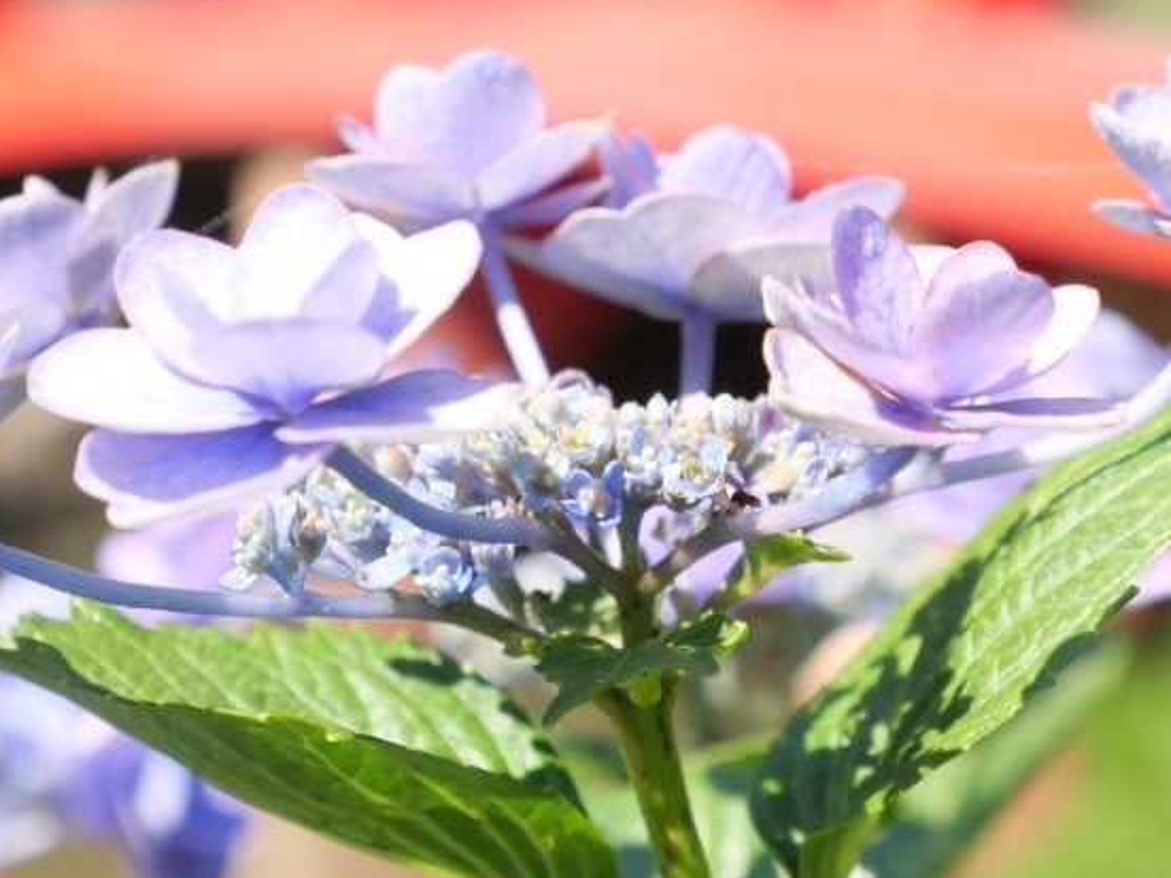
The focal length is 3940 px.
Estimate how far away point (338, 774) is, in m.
0.417
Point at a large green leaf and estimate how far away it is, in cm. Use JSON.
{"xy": [345, 751], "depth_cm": 41.5}
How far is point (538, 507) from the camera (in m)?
0.417
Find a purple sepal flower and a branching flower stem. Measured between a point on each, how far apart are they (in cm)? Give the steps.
Purple sepal flower: pixel (260, 356), depth: about 38.9 cm
Branching flower stem: pixel (209, 598), depth: about 41.6 cm
Gap in the image plane: about 2.6 cm
Depth gap = 41.6 - 38.9 = 2.7 cm
Total distance = sqrt(gap in the image plane^2 + depth gap^2) = sqrt(2.6^2 + 2.7^2) = 3.7 cm
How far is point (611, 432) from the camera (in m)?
0.416
